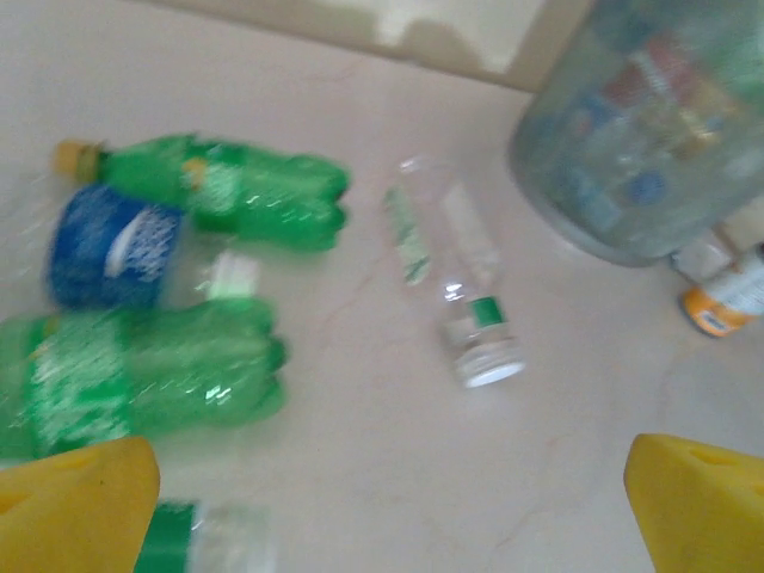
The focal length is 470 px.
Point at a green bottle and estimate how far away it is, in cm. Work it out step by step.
Location: (256, 193)
Endpoints: (56, 157), (343, 209)
Apparent size = sqrt((343 - 56)^2 + (209 - 157)^2) = 292 px
True size ≈ 15.7 cm
Depth = focal length * true size / apparent size = 470 * 15.7 / 292 = 25.3 cm
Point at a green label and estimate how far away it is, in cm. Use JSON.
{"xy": [78, 390], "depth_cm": 16.9}
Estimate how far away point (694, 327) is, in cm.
45.2
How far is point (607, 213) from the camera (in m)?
0.423
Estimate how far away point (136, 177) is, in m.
0.255
